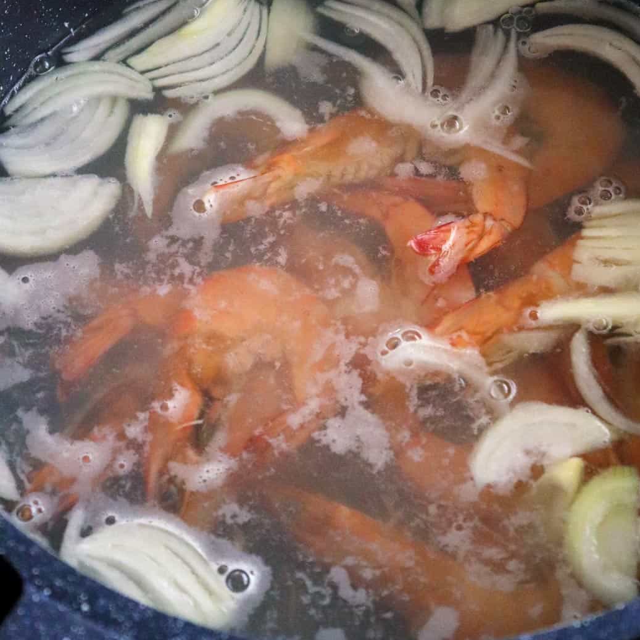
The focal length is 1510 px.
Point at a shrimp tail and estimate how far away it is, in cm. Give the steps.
Location: (458, 243)
Opposite edges: (419, 255), (505, 223)
Size in the image = √((505 − 419)² + (255 − 223)²) = 92 px
True size ≈ 2.8 cm
Distance = focal length × true size ÷ size in the image = 1510 × 2.8 ÷ 92 = 46.0 cm
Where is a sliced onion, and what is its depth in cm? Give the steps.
Location: (155, 569)
Opposite edges: (66, 531), (238, 605)
Size in the image = √((238 − 66)² + (605 − 531)²) = 187 px
True size ≈ 5.1 cm
Distance = focal length × true size ÷ size in the image = 1510 × 5.1 ÷ 187 = 41.2 cm
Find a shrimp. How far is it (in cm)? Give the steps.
Location: (369, 162)
Opposite edges: (212, 186), (523, 207)
Size in the image = √((523 − 212)² + (207 − 186)²) = 312 px
True size ≈ 9.9 cm
Distance = focal length × true size ÷ size in the image = 1510 × 9.9 ÷ 312 = 47.9 cm
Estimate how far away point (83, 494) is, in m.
0.426
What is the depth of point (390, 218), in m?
0.471
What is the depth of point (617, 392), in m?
0.441
